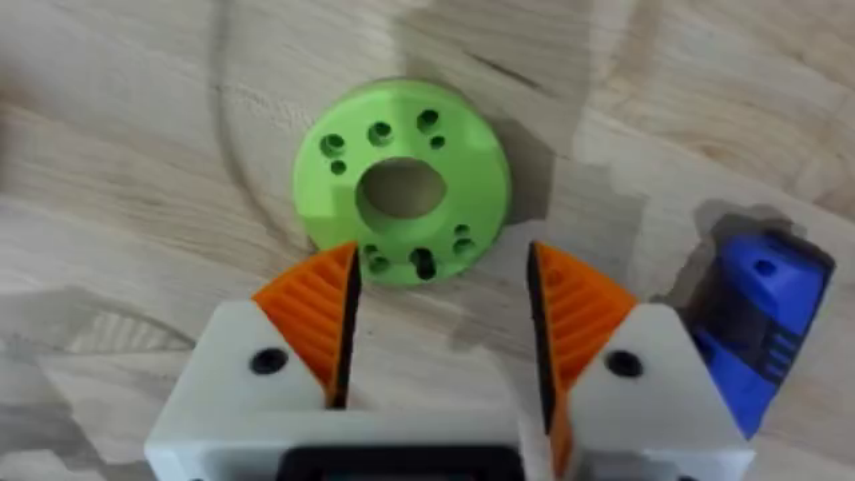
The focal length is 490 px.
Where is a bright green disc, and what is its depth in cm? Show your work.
Position in the image: (398, 119)
Endpoints: (315, 124), (494, 239)
Span in pixels = sqrt((494 - 315)**2 + (239 - 124)**2) = 213 px
True span ~ 8.5 cm
Depth = focal length * true span / span in pixels = 490 * 8.5 / 213 = 19.6 cm
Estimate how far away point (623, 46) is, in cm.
18.5
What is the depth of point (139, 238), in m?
0.230
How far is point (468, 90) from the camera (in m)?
0.194
